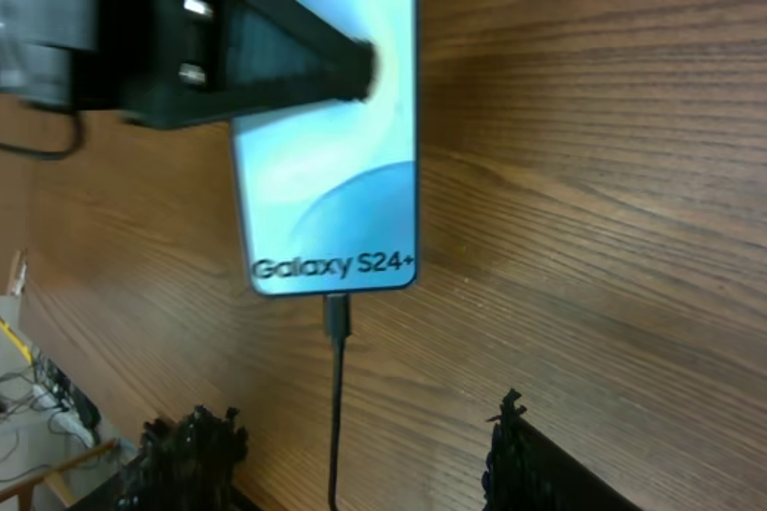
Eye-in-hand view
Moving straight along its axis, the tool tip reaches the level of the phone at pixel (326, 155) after 13 centimeters.
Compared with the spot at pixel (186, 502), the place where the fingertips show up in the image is higher.
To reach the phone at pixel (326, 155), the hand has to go left.
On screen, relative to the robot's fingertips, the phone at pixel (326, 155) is higher.
